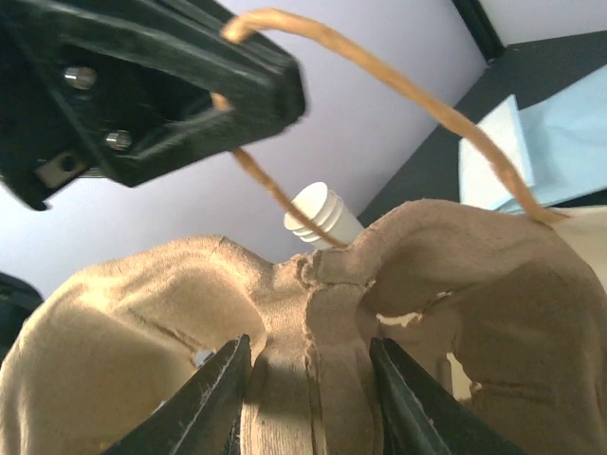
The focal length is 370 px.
- straight-line distance the spot at pixel 592,128 to the spot at pixel 99,191 (inches): 28.3
- measured depth of the brown moulded-pulp cup carrier at 493,285 (inches): 4.3
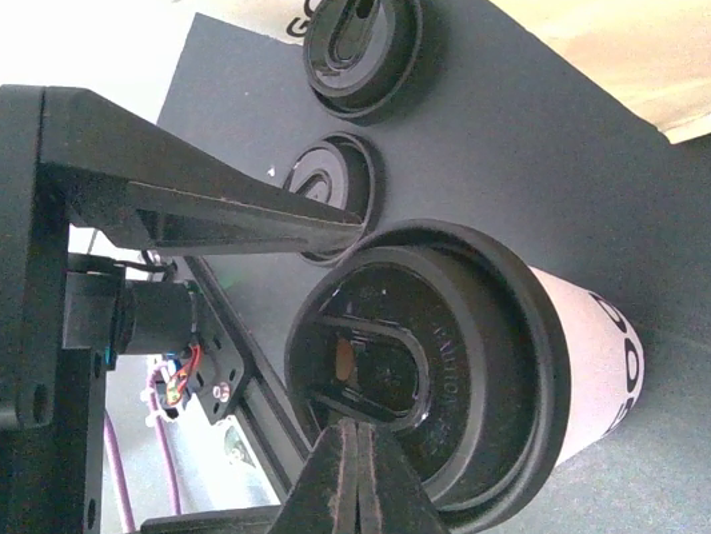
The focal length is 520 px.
- straight-line distance the black table at 495,175 to the lidded cup at 595,369 (inches): 5.4
- measured depth of the cream paper bag at 615,15 (inches): 4.8
